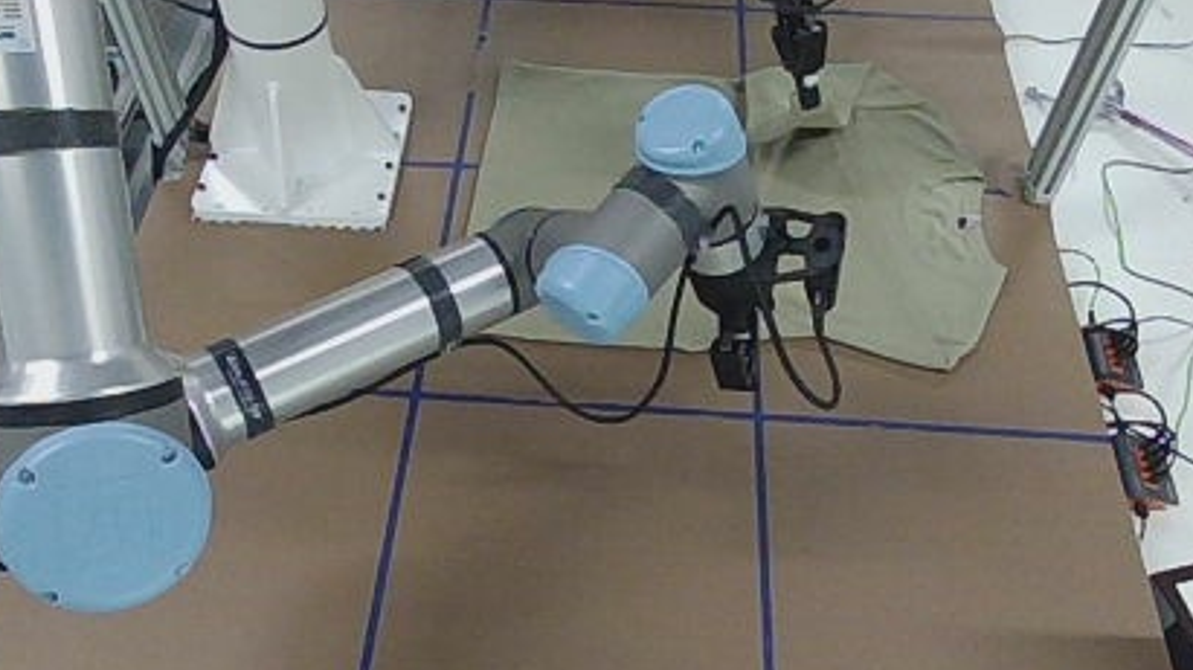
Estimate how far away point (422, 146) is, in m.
1.509
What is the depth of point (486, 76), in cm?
159.8
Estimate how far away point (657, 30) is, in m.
1.662
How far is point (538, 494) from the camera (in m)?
1.176
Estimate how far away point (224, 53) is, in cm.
132.8
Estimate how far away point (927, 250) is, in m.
1.383
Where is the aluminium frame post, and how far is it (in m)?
(1040, 166), 1.383 m
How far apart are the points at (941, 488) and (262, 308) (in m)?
0.834
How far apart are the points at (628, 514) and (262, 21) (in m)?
0.704
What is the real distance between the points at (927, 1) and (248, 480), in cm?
130.1
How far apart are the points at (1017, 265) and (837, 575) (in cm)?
53.5
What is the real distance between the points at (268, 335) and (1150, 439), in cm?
104.2
